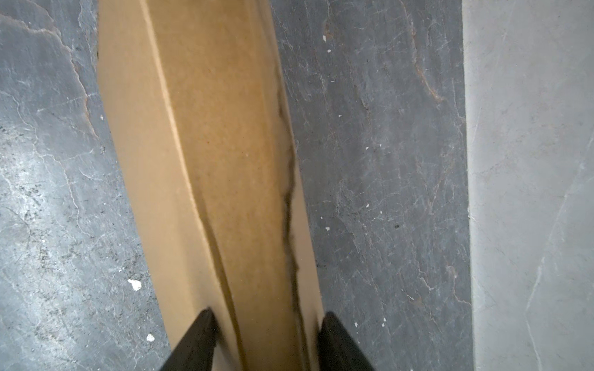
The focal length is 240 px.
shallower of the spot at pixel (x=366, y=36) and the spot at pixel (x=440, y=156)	The spot at pixel (x=366, y=36).
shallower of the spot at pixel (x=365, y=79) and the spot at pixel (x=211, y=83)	The spot at pixel (x=211, y=83).
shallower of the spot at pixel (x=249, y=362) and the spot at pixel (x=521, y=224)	The spot at pixel (x=249, y=362).
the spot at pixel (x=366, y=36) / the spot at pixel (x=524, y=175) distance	32.1 centimetres.
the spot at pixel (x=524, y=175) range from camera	41.3 centimetres.
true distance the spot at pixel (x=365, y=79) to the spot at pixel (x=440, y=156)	18.1 centimetres.
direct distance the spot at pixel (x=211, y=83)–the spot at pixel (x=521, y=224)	53.0 centimetres.
